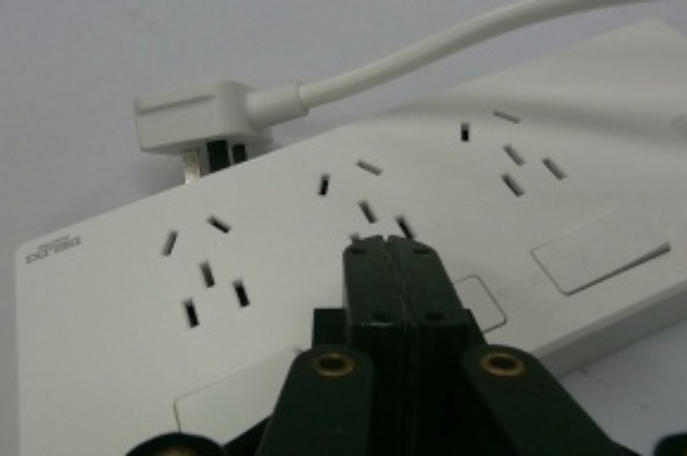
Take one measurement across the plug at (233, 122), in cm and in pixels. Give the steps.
Actual span ≈ 5.0 cm
Opposite edges: (142, 143), (304, 107)
Apparent span = sqrt((304 - 142)^2 + (143 - 107)^2) = 166 px
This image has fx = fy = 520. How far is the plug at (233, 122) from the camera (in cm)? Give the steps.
Depth = focal length * actual span / apparent span = 520 * 5.0 / 166 = 15.7 cm
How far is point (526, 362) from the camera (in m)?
0.070
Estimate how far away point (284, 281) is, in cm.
12.5
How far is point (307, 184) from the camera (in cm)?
14.2
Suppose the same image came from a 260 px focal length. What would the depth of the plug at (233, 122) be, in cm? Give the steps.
Depth = focal length * actual span / apparent span = 260 * 5.0 / 166 = 7.8 cm
